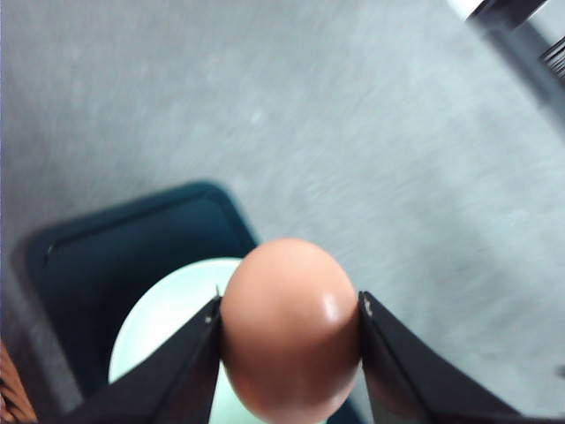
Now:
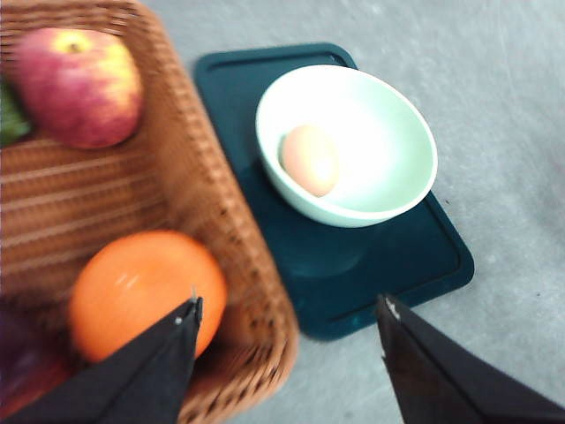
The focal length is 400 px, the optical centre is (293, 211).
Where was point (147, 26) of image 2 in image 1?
out of view
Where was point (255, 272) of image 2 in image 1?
out of view
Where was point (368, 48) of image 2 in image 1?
[249, 174]
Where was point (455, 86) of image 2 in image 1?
[342, 205]
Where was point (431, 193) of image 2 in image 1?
hidden
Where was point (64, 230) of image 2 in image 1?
out of view
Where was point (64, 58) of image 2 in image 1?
out of view
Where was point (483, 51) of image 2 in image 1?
[367, 155]
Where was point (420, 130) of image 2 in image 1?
hidden
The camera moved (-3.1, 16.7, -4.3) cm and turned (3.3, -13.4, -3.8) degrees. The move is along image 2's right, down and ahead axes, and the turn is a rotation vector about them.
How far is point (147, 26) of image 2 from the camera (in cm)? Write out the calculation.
In image 1: out of view, so can't triangulate
Estimated depth ≈ 28.7 cm
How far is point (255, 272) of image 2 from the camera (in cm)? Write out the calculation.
In image 1: out of view, so can't triangulate
Estimated depth ≈ 22.4 cm
